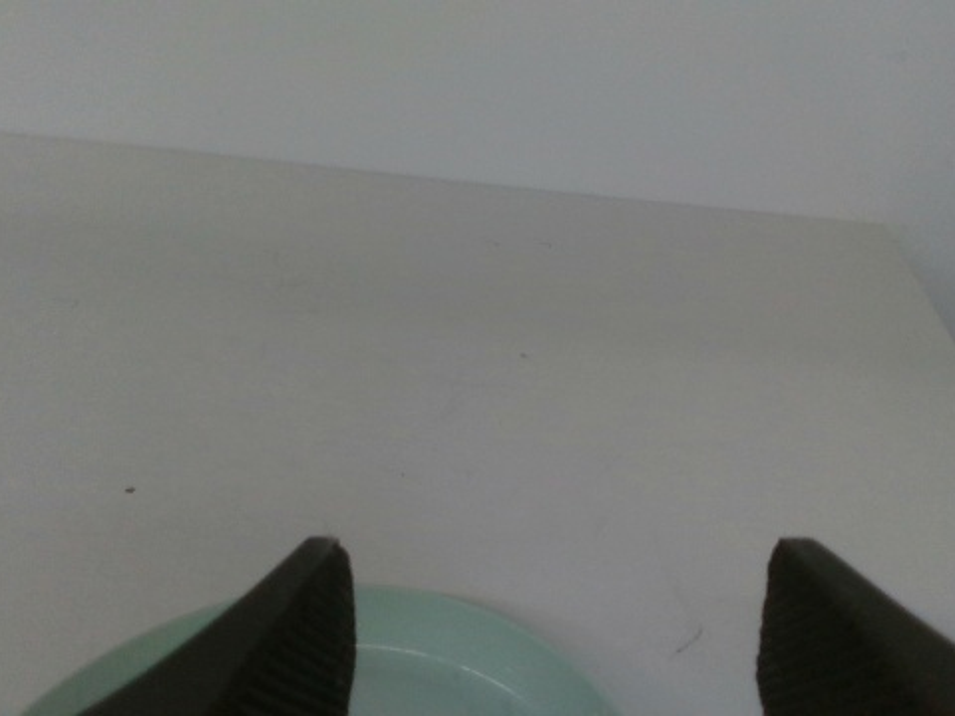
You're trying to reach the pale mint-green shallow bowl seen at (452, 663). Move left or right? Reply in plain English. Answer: From the hand's current position, the pale mint-green shallow bowl seen at (452, 663) is to the left.
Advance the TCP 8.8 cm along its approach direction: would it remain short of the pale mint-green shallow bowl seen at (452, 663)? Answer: Yes.
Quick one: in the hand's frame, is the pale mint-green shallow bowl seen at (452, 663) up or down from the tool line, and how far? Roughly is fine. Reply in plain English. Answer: In the gripper's frame, the pale mint-green shallow bowl seen at (452, 663) sits relative to its pointing line, up or down, at 11 cm down.
